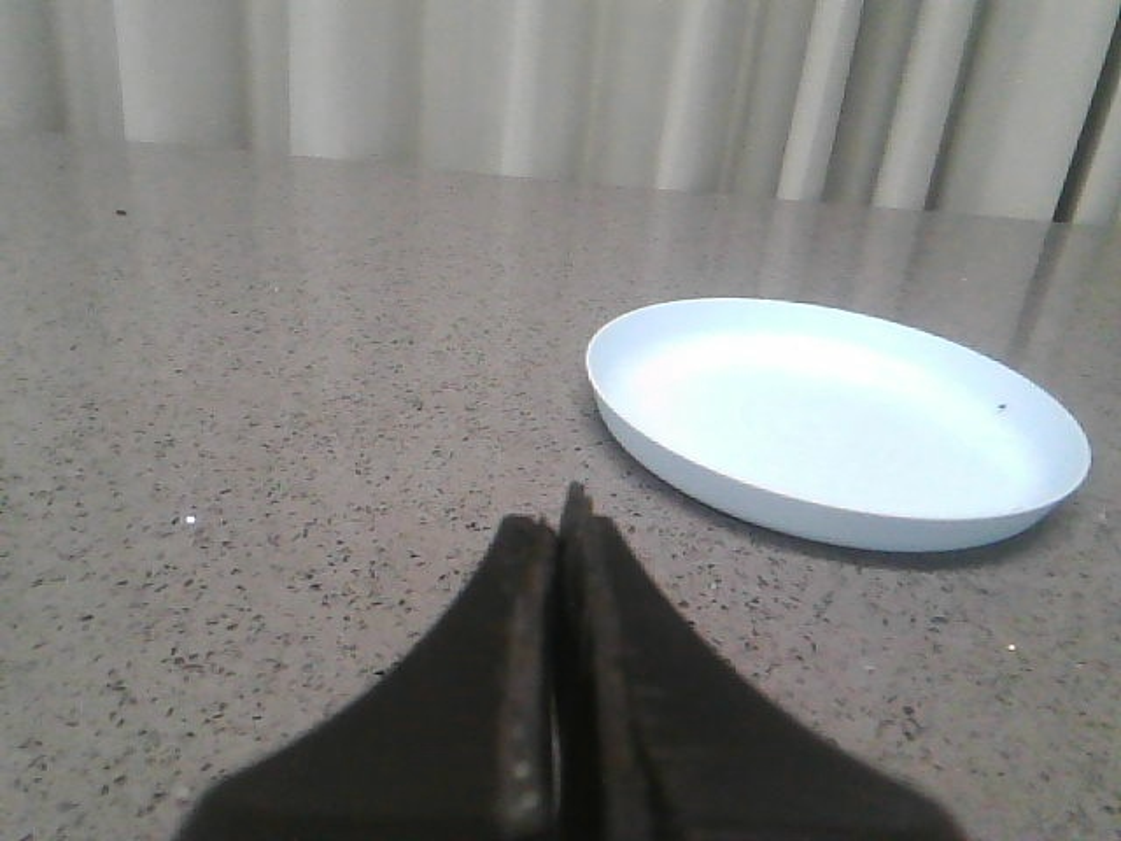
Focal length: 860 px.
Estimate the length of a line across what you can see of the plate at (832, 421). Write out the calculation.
Actual span ~ 17.1 cm
Opposite edges: (585, 369), (1081, 484)
Span in the image = sqrt((1081 - 585)**2 + (484 - 369)**2) = 509 px
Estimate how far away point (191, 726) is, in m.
0.187
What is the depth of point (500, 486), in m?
0.284
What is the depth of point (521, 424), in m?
0.325
